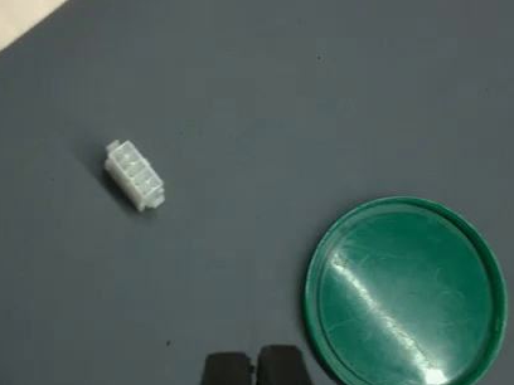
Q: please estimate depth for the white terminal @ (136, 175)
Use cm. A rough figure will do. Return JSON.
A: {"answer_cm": 30}
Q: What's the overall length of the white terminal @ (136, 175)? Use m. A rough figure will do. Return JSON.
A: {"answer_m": 0.03}
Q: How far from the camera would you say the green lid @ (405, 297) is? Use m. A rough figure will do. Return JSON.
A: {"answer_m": 0.32}
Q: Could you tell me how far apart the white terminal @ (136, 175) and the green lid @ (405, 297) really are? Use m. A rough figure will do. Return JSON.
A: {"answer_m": 0.12}
